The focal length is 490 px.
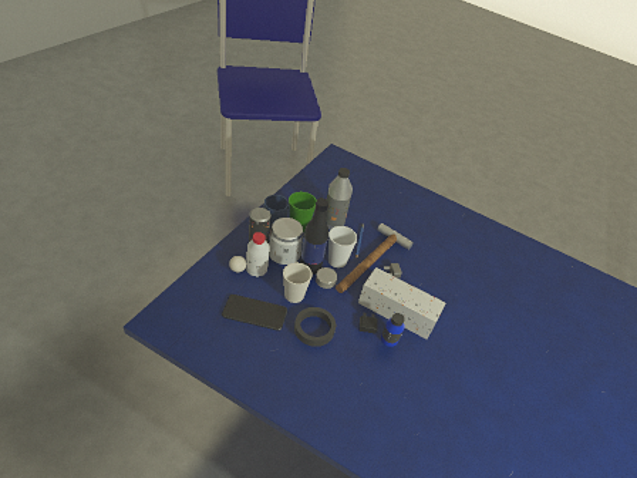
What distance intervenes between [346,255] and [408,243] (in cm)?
22.0

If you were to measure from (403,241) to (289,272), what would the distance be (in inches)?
14.98

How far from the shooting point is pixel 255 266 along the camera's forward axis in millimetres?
1264

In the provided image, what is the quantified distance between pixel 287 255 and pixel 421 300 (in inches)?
14.40

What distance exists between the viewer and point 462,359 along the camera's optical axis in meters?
1.189

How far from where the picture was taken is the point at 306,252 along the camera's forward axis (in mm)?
1269

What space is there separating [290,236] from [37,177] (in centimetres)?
166.5

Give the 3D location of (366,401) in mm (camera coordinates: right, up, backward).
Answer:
(107, -363, -1077)

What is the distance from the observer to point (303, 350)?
1.150 meters

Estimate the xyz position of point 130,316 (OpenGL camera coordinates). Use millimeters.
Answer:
(-712, -296, -1896)

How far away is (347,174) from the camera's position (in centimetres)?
133.3

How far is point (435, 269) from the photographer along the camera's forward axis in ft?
4.573

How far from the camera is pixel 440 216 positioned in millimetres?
1561

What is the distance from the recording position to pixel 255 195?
8.130 ft

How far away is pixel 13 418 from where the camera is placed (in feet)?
5.178

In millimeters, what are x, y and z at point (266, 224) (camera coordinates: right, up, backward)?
(-130, 37, -1262)
